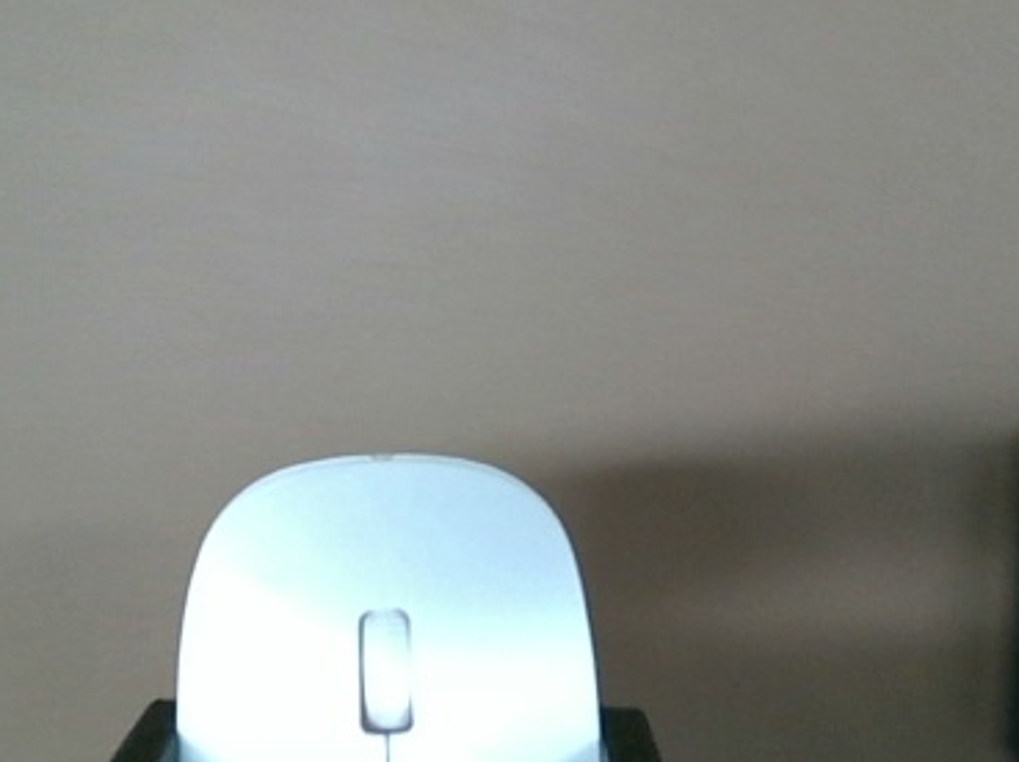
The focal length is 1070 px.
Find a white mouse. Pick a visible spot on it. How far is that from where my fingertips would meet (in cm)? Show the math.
Where the fingertips would meet: at (394, 758), depth ≈ 16.4 cm
White mouse: at (387, 702), depth ≈ 13.7 cm
Ahead = object depth - fingertip depth = 13.7 - 16.4 = -2.7 cm
Right of the fingertips ≈ 0.1 cm
Down from the fingertips ≈ -1.7 cm
Distance = √(ahead² + right² + down²) = √((-2.7)² + 0.1² + (-1.7)²) = 3.2 cm
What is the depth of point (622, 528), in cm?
26.8
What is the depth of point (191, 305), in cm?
27.3
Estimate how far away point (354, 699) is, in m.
0.137
